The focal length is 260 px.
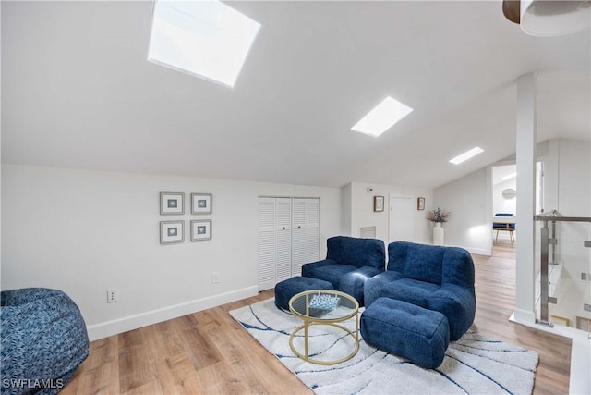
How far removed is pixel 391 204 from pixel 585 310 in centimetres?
344

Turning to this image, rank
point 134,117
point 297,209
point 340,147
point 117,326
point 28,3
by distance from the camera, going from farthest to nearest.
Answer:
point 297,209
point 340,147
point 117,326
point 134,117
point 28,3

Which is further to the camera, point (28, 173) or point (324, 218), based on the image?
point (324, 218)

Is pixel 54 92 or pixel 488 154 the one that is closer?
pixel 54 92

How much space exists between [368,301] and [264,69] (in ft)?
8.58

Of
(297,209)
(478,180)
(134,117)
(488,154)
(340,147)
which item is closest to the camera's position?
(134,117)

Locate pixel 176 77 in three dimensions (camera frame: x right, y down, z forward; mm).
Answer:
(-854, -864, 1837)

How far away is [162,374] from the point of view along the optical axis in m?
1.98

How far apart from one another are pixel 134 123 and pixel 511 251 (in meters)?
8.45

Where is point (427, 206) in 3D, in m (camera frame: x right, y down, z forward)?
(3.58, 0.25, 6.95)

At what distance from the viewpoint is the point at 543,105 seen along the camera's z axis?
364cm

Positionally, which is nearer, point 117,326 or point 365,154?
point 117,326

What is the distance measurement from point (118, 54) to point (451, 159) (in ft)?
18.2

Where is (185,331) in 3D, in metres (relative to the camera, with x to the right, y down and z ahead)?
(-1.13, 1.37, 2.62)

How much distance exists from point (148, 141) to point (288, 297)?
2.21 metres

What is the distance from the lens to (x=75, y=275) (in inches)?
94.4

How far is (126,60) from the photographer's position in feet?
5.34

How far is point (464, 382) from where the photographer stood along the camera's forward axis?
182cm

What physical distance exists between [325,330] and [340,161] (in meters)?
2.26

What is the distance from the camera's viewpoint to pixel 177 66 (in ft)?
5.94

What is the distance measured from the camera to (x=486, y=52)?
2.29 metres

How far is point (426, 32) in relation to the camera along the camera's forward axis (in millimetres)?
1916

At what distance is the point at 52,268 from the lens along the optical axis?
90.4 inches
